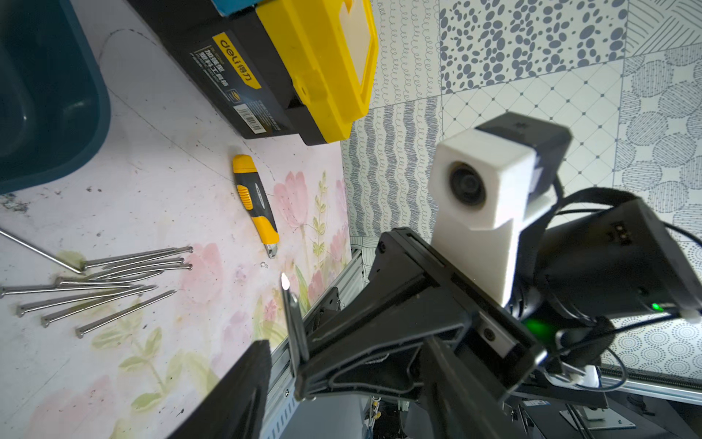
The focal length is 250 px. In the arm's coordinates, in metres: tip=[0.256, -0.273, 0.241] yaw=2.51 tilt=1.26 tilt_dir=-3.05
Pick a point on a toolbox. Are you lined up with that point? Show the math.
Toolbox: pixel (304, 68)
Spot straight below the gripper: (298, 346)
Gap right in the image ≈ 0.065 m
Gap up in the image ≈ 0.195 m
Image right, in the arm's axes = (cos(yaw), sin(yaw)) = (cos(2.51), sin(2.51)) = (-0.807, 0.590)
Image up, in the arm's axes = (-sin(yaw), cos(yaw)) = (-0.590, -0.807)
Move = gap right × image right + gap up × image up = 0.065 × (-0.807, 0.590) + 0.195 × (-0.590, -0.807) = (-0.168, -0.119) m
Goal = tip + move = (0.256, -0.273) + (-0.168, -0.119) = (0.088, -0.392) m
Length of the move = √((-0.168)² + (-0.119)²) = 0.206 m
Lined up (within 0.02 m)? 0.206 ≥ 0.02, so no
